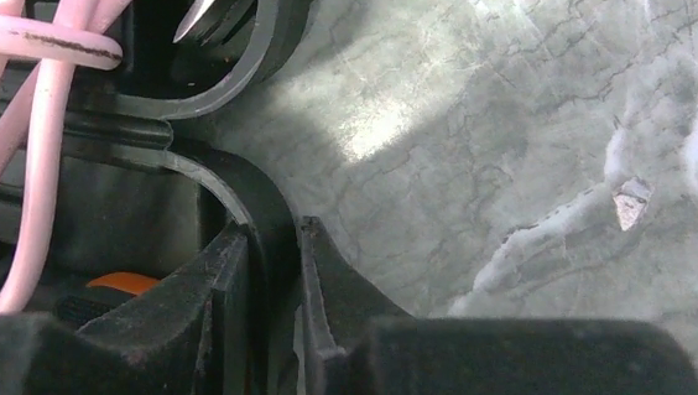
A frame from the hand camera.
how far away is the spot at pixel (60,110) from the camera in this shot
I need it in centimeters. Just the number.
11.2
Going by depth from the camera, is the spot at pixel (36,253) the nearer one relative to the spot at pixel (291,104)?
yes
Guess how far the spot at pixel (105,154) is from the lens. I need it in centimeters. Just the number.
12.9
